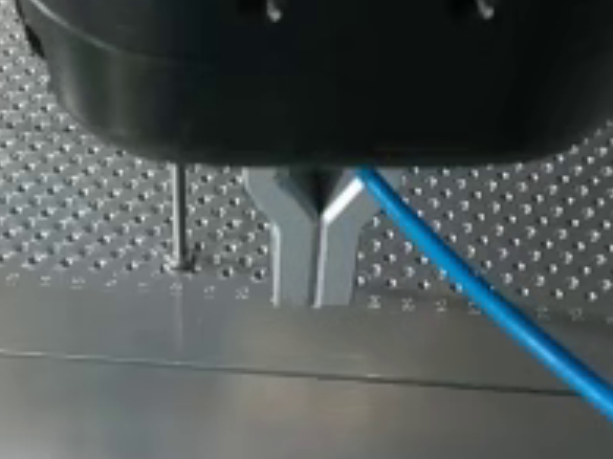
viewer distance to the spot at (454, 287):
59.3 cm
camera-to-spot at (127, 243) distance:
59.5 cm
dist the spot at (551, 161) to the spot at (127, 243):
29.7 cm
the spot at (551, 161) depth (from camera):
67.4 cm
less depth (the spot at (209, 403) vs the spot at (598, 187)):
The spot at (209, 403)
Distance (the spot at (598, 187), the spot at (124, 165)):
32.1 cm
